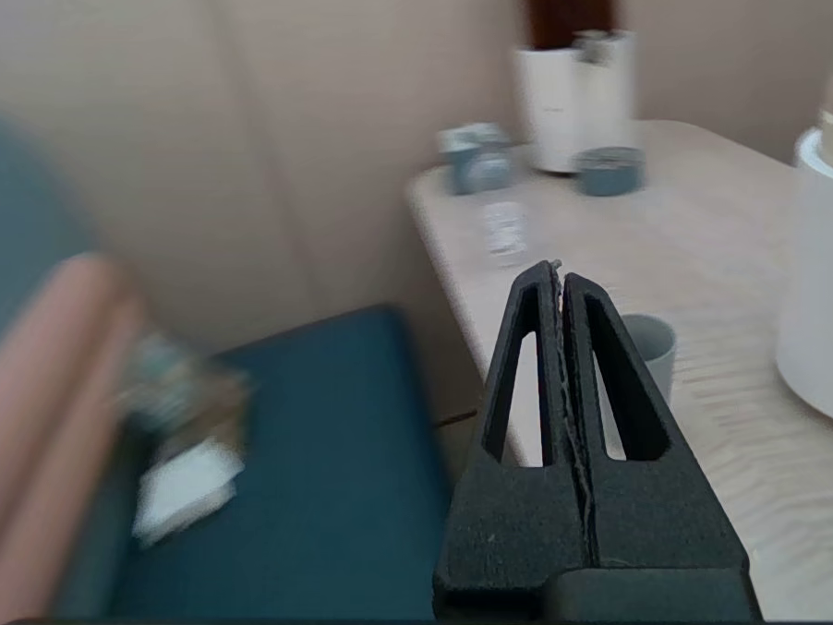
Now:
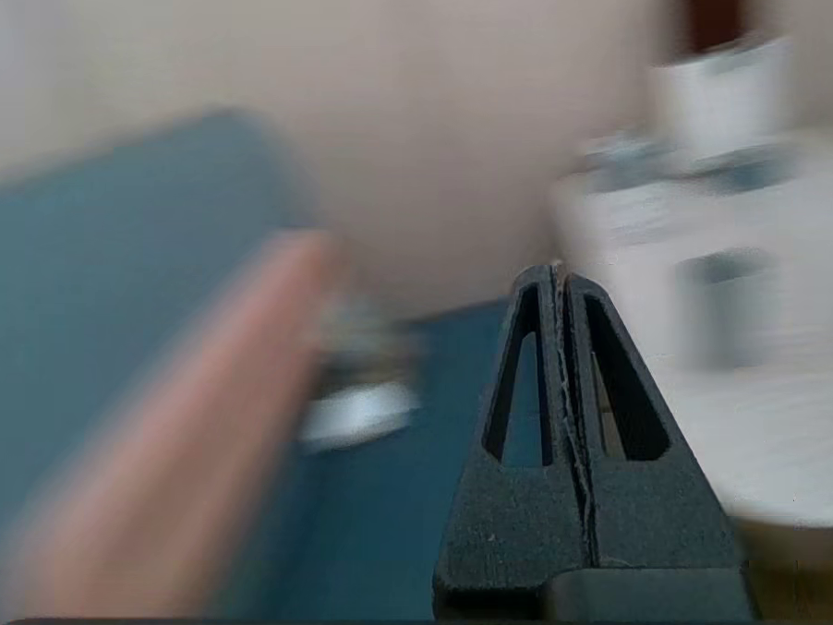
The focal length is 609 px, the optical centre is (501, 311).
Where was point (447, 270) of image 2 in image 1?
[273, 287]
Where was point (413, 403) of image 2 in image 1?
[235, 466]
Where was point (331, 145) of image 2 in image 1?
[106, 145]
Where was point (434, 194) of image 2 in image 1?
[250, 202]
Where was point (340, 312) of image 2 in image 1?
[136, 362]
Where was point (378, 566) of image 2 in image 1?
out of view
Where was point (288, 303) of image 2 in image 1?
[57, 368]
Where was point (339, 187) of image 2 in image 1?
[123, 197]
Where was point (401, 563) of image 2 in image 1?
out of view
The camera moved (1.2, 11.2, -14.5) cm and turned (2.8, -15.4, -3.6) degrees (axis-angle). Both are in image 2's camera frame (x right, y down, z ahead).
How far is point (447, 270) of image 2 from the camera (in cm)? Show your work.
Match in image 1: (273, 287)
Lens distortion: small
Corrected for the turn = (273, 287) rotated by (-2.8, 15.4, 3.6) degrees = (447, 309)
Shift in y = 309 - 270 = 39 px
Pixels from centre = 309 - 311 = -2 px
Depth = (focal length · move down - pixels from centre · move ahead) / shift = (609 · 11.2 - (-2) · (-14.5)) / 39 = (6820.8 - 29) / 39 = 6791.8 / 39 = 174.1 cm
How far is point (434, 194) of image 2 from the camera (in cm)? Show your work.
Match in image 1: (250, 202)
Lens distortion: small
Corrected for the turn = (250, 202) rotated by (-2.8, 15.4, 3.6) degrees = (433, 229)
Shift in y = 229 - 194 = 35 px
Pixels from centre = 229 - 311 = -82 px
Depth = (focal length · move down - pixels from centre · move ahead) / shift = (609 · 11.2 - (-82) · (-14.5)) / 35 = (6820.8 - 1189) / 35 = 5631.8 / 35 = 160.9 cm
